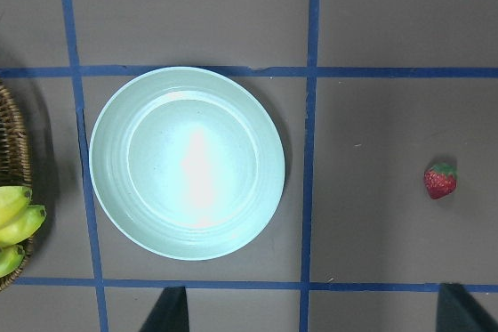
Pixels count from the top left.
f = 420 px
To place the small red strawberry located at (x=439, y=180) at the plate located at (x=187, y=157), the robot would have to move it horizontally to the left in the image.
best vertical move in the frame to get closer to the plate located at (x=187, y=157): up
